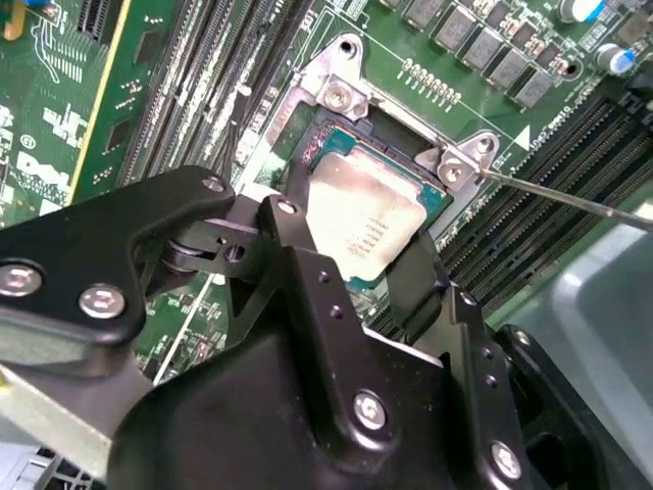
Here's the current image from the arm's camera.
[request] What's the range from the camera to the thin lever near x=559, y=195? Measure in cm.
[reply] 11.1 cm
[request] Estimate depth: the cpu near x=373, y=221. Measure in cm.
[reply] 15.1 cm
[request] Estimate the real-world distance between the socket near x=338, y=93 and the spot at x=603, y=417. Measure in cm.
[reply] 13.1 cm
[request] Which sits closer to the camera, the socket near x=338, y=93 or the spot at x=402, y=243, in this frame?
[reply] the socket near x=338, y=93
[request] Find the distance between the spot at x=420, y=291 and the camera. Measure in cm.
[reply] 13.5 cm
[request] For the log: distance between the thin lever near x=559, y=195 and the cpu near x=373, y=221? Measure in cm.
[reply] 6.2 cm
